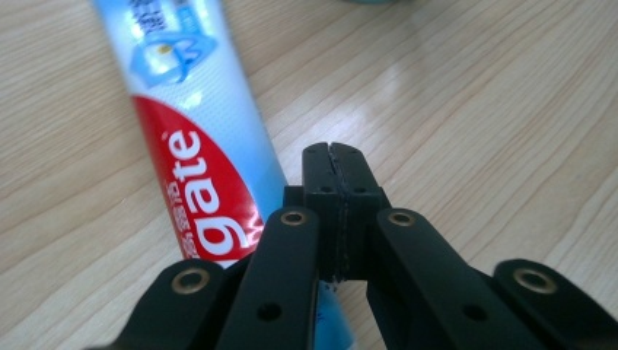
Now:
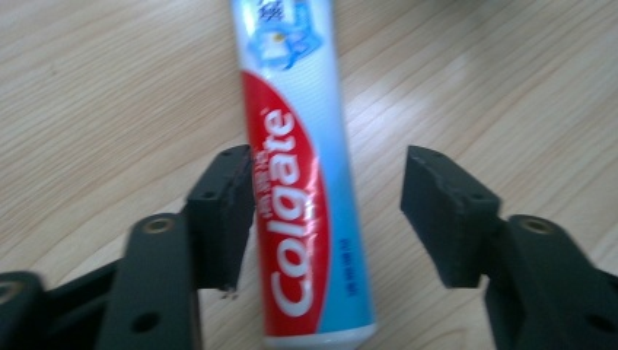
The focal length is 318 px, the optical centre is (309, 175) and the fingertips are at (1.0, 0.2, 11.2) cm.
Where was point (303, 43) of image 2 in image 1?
[194, 49]
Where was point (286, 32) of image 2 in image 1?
[172, 42]
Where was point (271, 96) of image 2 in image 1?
[169, 117]
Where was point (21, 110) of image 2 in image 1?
out of view
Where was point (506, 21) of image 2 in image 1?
[439, 30]
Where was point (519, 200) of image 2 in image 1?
[458, 222]
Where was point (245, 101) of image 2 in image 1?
[143, 130]
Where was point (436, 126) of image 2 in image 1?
[366, 143]
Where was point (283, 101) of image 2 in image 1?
[183, 119]
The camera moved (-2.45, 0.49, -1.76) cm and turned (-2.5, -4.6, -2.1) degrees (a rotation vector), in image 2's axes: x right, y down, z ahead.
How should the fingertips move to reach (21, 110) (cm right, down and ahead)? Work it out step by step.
Match in image 1: out of view, so can't triangulate
Depth by eye ≈ 15.0 cm
Right of the camera ≈ -13.8 cm
Down from the camera ≈ -3.1 cm
Offset = (right, down, depth) − fingertips = (-13.8, -3.1, 15.0) − (1.0, 0.2, 11.2) = (-14.8, -3.3, 3.8) cm
Between the fingers? no
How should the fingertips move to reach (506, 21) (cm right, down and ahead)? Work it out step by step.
Match in image 1: (439, 30)
Lens distortion: small
With the camera's turn undone = (439, 30) rotated by (2.5, 4.6, 2.1) degrees = (479, 13)
Shift in x = 479 − 506 = -27 px
Pixels from centre = 479 − 309 = 170 px
Depth = (focal length × move right − pixels from centre × move ahead) / shift = (318 × (-2.45) − 170 × (-1.76)) / (-27) = (-779.1 − (-299.2)) / (-27) = -479.9 / (-27) = 17.8 cm
Right of the camera ≈ 11.2 cm
Down from the camera ≈ -8.7 cm
Offset = (right, down, depth) − fingertips = (11.2, -8.7, 17.8) − (1.0, 0.2, 11.2) = (10.2, -8.9, 6.6) cm
Between the fingers? no
